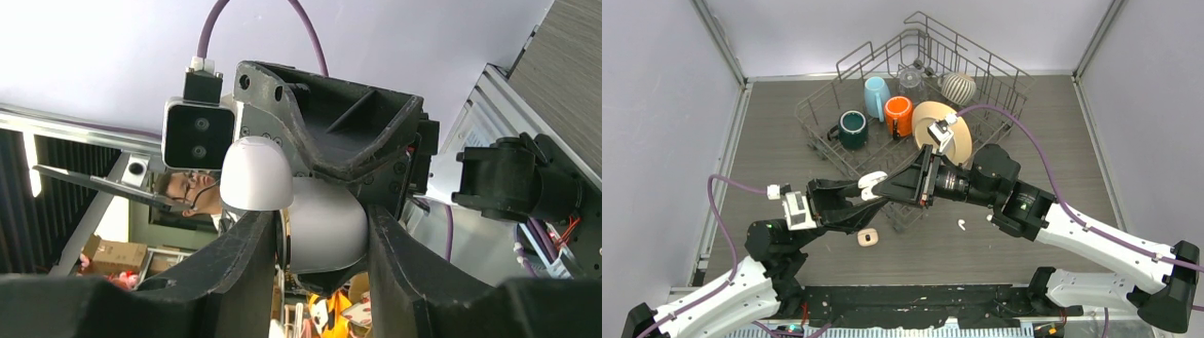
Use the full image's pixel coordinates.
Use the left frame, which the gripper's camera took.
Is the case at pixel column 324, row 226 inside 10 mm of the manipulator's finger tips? no
